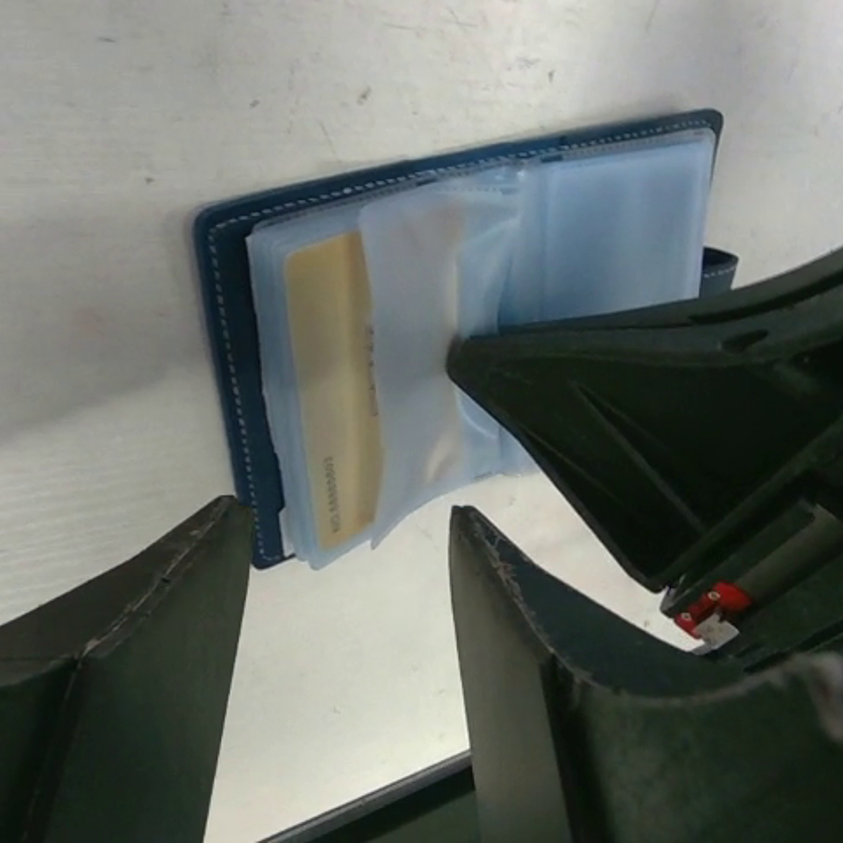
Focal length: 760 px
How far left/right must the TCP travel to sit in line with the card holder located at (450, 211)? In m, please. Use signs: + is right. 0.024
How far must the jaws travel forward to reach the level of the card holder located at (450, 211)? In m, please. 0.083
